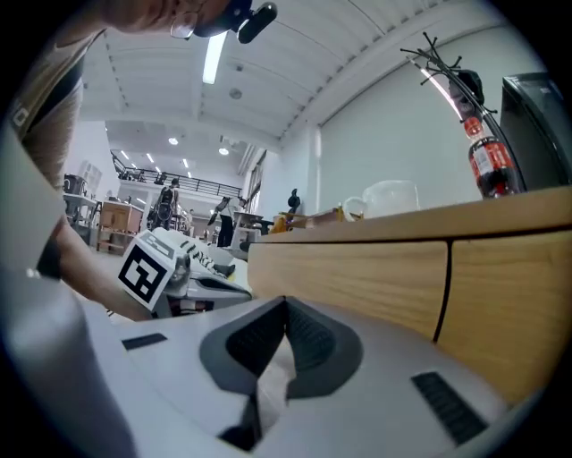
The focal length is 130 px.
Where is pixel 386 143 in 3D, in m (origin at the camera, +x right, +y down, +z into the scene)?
(1.035, -0.883, 1.067)

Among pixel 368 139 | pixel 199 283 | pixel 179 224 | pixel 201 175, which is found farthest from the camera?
pixel 201 175

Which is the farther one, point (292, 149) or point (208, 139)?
point (208, 139)

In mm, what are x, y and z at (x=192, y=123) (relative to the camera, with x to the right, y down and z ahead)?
(-2050, -2293, 2140)

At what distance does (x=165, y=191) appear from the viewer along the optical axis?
319.2cm

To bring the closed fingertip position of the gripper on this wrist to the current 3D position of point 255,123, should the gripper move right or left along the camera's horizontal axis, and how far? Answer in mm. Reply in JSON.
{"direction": "left", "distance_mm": 713}

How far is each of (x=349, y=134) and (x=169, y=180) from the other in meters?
9.637

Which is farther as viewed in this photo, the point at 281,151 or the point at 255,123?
the point at 281,151

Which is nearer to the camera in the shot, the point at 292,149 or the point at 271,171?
the point at 292,149

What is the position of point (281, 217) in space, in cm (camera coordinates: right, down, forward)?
(-6.1, -12.3, 149.8)

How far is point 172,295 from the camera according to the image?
0.130 m

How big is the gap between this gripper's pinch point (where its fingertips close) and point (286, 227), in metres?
1.306

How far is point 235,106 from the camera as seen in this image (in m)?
2.108

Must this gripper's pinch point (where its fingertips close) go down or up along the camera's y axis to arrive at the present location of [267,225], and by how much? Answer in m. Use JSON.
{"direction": "up", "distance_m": 0.085}

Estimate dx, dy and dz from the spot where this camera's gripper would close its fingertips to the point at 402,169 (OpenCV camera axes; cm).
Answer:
(104.8, -58.5, 82.3)

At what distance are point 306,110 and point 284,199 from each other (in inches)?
71.44

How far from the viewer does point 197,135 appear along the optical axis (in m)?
4.561

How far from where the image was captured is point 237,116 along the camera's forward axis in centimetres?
237.1

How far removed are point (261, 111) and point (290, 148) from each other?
1.027m

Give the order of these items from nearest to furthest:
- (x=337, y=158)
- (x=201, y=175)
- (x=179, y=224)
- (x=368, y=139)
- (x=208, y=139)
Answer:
(x=368, y=139) → (x=337, y=158) → (x=179, y=224) → (x=208, y=139) → (x=201, y=175)

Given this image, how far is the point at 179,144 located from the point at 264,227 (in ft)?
24.187

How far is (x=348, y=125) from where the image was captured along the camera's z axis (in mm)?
1555

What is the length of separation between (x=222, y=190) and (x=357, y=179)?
24.561ft

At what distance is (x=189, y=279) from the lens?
0.178 metres

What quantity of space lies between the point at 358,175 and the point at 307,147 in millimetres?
1097

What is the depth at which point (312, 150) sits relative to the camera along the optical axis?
6.591 ft

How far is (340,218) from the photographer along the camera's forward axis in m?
0.747
